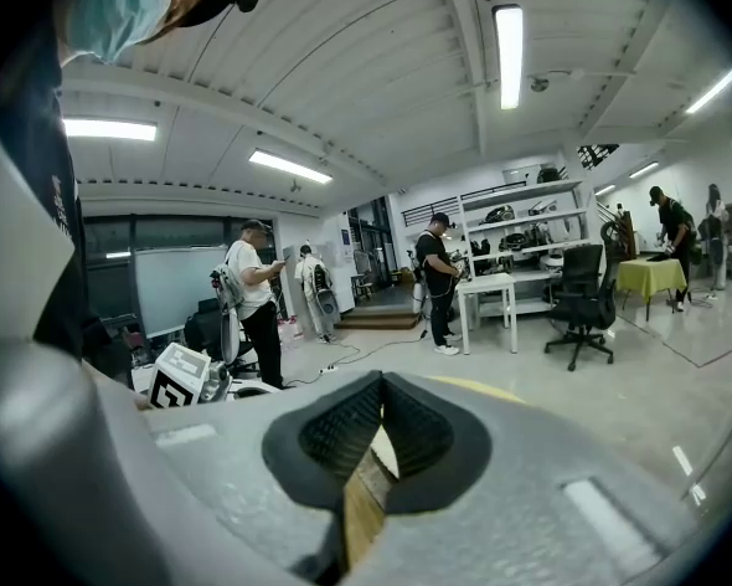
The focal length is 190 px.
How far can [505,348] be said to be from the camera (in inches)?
68.57

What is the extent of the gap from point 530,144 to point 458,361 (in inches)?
146.82

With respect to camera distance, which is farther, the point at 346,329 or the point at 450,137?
the point at 346,329

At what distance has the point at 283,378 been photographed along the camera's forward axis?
2213mm

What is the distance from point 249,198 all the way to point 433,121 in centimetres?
339.5

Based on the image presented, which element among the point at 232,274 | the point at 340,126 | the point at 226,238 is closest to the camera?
the point at 232,274

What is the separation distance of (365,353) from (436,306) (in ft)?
3.895

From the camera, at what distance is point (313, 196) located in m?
3.777

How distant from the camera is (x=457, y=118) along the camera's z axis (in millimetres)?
1760

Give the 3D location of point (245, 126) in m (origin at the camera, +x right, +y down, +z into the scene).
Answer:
(-1.396, -1.826, 1.453)

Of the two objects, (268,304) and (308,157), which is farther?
(308,157)

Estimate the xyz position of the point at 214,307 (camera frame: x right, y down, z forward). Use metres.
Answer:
(-2.159, 0.232, 2.301)

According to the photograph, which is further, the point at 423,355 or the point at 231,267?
the point at 423,355

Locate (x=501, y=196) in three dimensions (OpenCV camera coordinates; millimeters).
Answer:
(1949, -1367, 2115)

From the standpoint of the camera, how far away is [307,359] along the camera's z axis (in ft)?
8.778

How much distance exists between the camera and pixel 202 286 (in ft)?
8.883

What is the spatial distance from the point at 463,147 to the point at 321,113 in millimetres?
2414

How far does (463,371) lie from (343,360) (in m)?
1.509

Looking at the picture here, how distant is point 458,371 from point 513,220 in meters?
2.105

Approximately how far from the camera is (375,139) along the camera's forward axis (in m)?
2.198

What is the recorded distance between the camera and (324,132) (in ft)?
6.217

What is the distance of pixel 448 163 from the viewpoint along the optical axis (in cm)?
280.8

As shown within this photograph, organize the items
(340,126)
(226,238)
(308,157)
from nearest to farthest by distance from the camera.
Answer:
(340,126), (308,157), (226,238)
